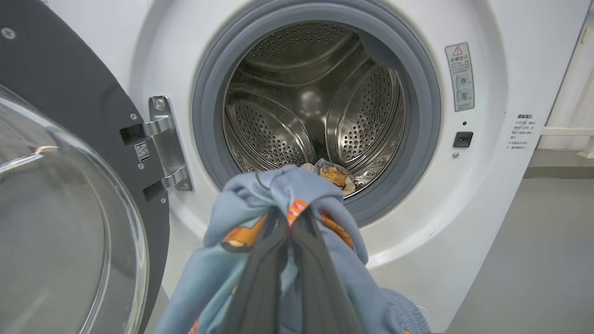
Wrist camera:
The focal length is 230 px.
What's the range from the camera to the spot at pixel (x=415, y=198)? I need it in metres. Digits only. 0.348
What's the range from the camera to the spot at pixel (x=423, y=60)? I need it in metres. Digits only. 0.264
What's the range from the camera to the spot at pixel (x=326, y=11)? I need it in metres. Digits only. 0.243
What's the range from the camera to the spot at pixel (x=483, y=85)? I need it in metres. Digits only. 0.272
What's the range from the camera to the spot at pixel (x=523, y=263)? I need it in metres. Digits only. 0.637
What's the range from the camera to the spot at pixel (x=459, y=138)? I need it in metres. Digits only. 0.303
